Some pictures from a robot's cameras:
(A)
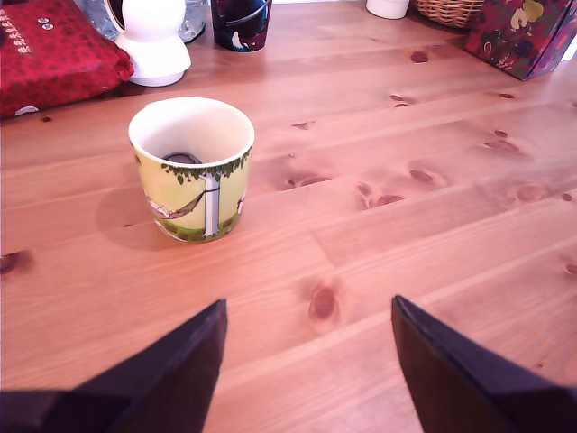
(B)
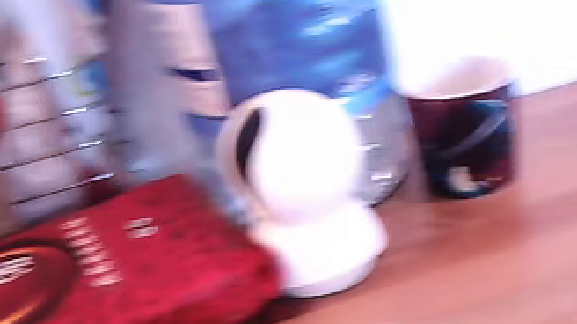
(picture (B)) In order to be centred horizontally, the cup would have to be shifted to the left.
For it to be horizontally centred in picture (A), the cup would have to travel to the right.
